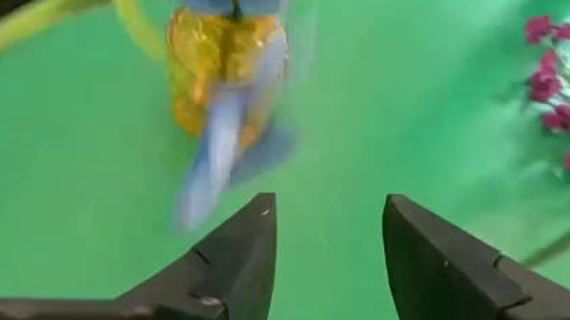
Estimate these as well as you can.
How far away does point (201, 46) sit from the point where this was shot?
It's roughly 24.1 centimetres from the lens.
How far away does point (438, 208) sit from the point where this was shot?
It's roughly 34.0 centimetres from the lens.
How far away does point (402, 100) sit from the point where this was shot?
It's roughly 37.7 centimetres from the lens.
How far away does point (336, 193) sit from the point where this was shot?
It's roughly 32.2 centimetres from the lens.
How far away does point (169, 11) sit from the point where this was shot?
It's roughly 35.3 centimetres from the lens.
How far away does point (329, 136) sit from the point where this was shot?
It's roughly 34.2 centimetres from the lens.
